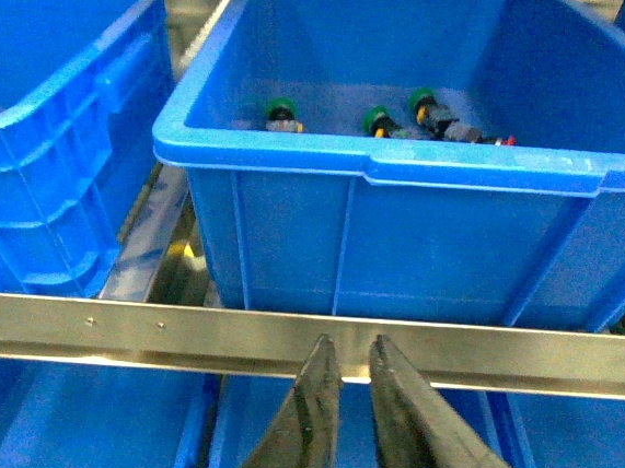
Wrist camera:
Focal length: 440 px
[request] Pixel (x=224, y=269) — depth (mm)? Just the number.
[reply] 310
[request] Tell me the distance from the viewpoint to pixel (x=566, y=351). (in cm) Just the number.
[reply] 30.6
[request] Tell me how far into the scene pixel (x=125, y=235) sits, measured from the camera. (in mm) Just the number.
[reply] 405
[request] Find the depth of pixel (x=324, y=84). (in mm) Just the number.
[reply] 684
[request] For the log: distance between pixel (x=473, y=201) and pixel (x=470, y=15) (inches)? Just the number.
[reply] 18.8
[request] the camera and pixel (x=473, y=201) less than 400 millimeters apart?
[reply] yep
